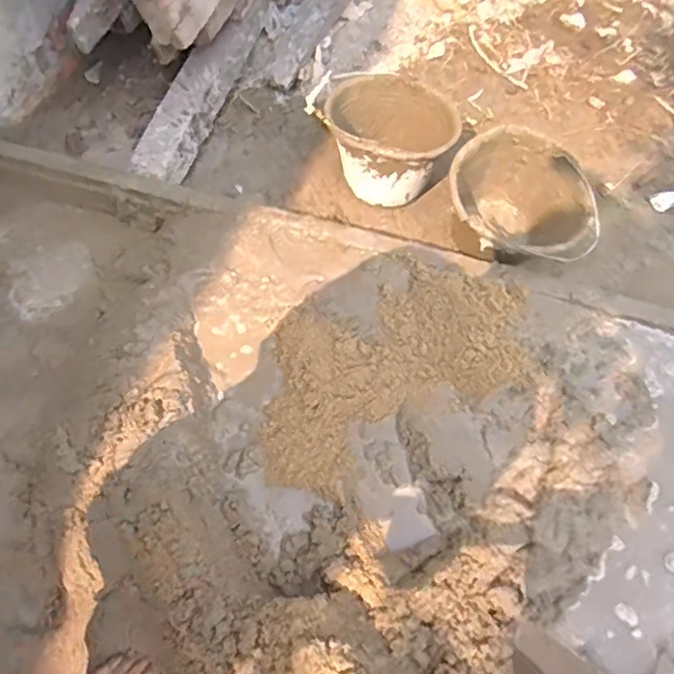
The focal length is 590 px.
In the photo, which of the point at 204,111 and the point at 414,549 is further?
the point at 204,111

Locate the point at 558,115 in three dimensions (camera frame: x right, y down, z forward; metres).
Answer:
(0.602, -0.602, 1.612)

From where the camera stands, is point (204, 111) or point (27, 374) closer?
point (27, 374)

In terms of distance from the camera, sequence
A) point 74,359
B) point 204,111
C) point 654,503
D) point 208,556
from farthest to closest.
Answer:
point 204,111 → point 74,359 → point 654,503 → point 208,556

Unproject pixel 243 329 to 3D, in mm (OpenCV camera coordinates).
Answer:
(-184, -14, 1164)

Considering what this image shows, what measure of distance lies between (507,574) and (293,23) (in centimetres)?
146.8

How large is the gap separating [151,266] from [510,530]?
0.858m

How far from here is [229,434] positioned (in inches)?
41.71

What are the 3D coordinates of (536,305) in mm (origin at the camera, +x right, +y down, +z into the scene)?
(398, -63, 1185)

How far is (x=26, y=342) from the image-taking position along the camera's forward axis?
130.1cm

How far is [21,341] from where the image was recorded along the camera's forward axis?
130.1 cm

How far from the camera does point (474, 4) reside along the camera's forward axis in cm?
179.2

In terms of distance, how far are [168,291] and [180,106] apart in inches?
22.62

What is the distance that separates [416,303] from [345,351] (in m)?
0.177

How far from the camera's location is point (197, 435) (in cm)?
103.0

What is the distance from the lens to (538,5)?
1.801 meters

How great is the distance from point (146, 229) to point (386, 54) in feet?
2.816

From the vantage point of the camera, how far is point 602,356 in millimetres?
1144

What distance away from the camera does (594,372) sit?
1128 mm

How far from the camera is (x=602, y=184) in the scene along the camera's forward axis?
4.955ft

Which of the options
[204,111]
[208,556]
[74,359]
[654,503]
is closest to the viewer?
[208,556]

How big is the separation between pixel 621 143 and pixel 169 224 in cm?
118.1

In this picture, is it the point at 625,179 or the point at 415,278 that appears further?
the point at 625,179
